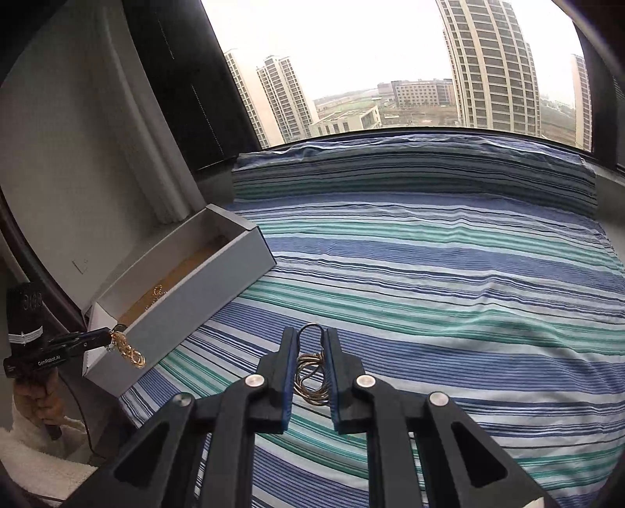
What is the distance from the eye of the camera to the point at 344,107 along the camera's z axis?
2.137ft

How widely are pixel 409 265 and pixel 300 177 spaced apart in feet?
1.50

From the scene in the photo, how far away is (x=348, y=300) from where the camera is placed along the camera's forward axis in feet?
1.24

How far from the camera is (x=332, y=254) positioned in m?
0.47

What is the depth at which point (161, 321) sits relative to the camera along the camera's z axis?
0.38m

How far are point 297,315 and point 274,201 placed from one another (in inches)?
19.17

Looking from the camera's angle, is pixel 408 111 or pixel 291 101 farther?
pixel 291 101

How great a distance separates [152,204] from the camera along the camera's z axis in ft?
3.21

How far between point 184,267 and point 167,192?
49.9 centimetres

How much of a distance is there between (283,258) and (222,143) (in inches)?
28.31

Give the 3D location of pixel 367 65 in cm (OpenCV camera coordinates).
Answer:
(17.5, -62.2, 52.8)

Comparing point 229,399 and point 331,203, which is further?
point 331,203

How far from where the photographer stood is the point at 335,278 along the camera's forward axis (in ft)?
1.38

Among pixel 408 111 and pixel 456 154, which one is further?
pixel 408 111

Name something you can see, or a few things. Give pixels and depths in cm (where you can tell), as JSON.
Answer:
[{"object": "ring-and-chain necklace", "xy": [311, 375]}, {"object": "white box", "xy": [187, 289], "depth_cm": 40.0}, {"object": "gold chain", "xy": [130, 351]}]

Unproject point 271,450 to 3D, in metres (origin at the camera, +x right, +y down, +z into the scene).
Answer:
(-0.049, 0.225, 0.231)

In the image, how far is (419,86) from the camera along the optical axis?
1.679 ft

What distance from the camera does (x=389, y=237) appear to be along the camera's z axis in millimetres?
453
